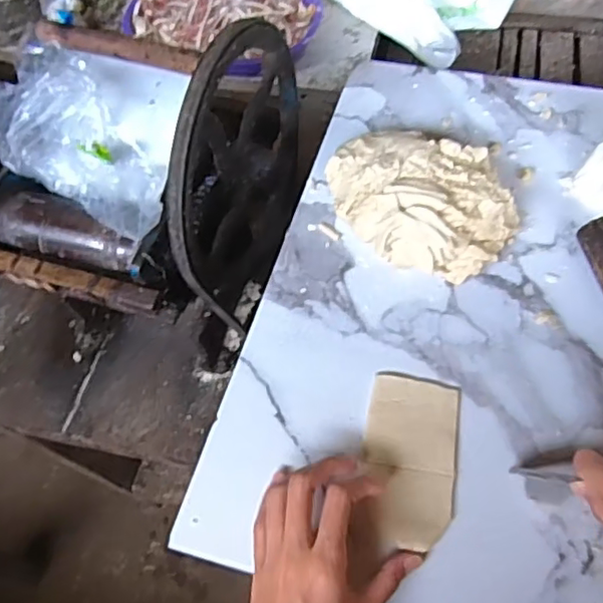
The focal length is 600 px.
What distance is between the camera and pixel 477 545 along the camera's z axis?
1.322ft

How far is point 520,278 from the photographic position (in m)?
0.483

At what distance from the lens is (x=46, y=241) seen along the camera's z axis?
1.821ft

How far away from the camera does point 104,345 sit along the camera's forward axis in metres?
0.762

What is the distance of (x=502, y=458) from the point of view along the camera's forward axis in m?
0.418

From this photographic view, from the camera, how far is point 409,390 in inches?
17.69

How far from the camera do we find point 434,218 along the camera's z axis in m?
0.454

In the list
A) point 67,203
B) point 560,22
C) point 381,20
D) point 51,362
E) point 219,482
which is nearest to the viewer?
point 219,482

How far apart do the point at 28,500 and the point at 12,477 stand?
57mm

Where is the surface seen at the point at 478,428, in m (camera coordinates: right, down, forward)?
(0.127, 0.089, 0.431)

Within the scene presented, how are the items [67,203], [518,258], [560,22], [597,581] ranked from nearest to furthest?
[597,581]
[518,258]
[67,203]
[560,22]

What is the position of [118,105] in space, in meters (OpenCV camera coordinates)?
(-0.174, -0.190, 0.580)

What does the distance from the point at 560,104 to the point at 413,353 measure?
30.3 centimetres

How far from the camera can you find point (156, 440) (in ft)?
2.309

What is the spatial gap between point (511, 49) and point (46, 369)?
1.000 meters

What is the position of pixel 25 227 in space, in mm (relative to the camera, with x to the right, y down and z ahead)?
(-245, -69, 558)

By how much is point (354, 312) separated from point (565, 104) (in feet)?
0.998

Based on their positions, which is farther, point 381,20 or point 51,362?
point 381,20

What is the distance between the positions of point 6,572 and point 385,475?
1115mm

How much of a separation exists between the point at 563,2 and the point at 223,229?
0.823 m

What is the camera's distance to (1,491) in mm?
1299

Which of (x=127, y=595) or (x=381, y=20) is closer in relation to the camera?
(x=381, y=20)
